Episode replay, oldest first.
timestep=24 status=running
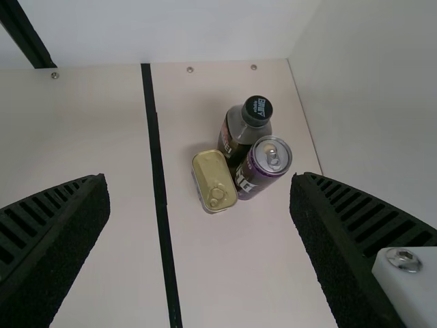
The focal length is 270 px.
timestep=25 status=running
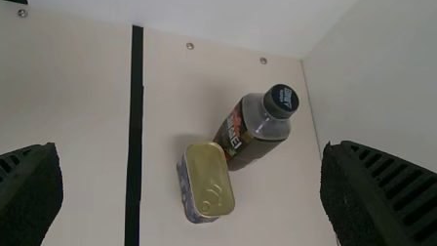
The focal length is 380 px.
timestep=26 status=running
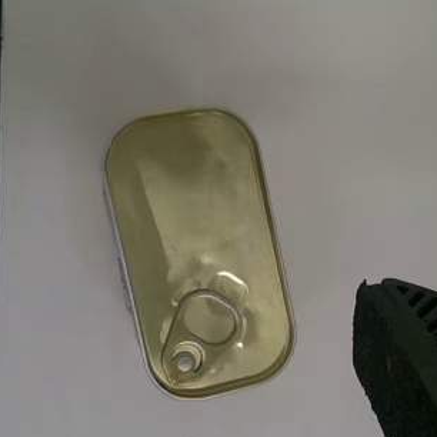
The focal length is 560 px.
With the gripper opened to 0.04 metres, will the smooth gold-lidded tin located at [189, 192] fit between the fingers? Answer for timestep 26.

Nope.

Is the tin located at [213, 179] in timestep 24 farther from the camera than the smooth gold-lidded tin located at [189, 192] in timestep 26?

Yep.

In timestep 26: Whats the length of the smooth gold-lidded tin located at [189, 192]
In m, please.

Approximately 0.099 metres.

